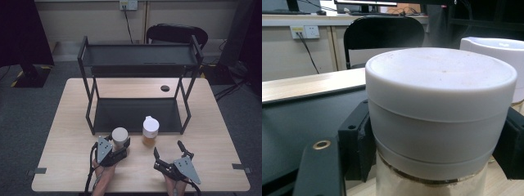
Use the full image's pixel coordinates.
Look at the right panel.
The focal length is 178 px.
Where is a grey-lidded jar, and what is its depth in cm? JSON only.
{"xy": [436, 118], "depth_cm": 5.5}
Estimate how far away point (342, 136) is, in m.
0.07
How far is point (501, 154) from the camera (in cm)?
8.1
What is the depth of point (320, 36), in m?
1.34
